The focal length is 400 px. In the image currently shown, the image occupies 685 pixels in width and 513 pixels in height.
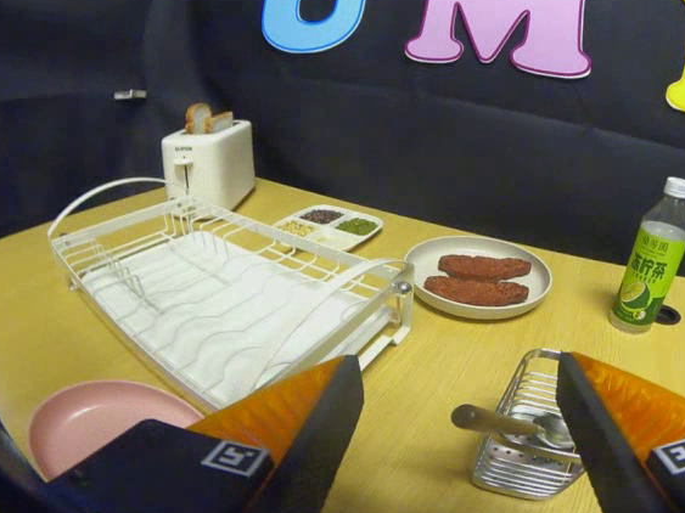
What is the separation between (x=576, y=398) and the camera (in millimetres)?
105

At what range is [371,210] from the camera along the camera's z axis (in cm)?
72.8

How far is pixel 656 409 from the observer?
0.259 feet

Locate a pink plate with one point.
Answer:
[96, 421]

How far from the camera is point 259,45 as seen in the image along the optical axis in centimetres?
75.6

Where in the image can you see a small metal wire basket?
[522,450]

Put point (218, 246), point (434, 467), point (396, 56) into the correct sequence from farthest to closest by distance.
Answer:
point (396, 56) > point (218, 246) > point (434, 467)

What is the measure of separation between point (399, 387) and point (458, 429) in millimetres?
70

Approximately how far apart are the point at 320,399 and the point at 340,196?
28.70 inches

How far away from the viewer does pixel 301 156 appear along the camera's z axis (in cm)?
82.7

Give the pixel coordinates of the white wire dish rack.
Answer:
(226, 291)

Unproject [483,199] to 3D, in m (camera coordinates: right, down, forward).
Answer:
(0.252, -0.116, 0.677)

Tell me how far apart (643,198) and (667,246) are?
0.308 m

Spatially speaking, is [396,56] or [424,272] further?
[396,56]

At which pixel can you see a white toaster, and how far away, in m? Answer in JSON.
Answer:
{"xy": [208, 161], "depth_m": 0.588}

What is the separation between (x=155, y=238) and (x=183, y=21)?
0.702 m

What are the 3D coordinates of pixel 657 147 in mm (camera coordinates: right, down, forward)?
(510, -198, 479)

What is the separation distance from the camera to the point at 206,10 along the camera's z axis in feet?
2.587

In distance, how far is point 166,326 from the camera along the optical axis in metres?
0.398

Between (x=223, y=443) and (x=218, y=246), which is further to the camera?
(x=218, y=246)

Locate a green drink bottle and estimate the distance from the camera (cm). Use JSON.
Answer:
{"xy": [652, 258], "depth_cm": 32.2}

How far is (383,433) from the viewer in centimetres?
28.9
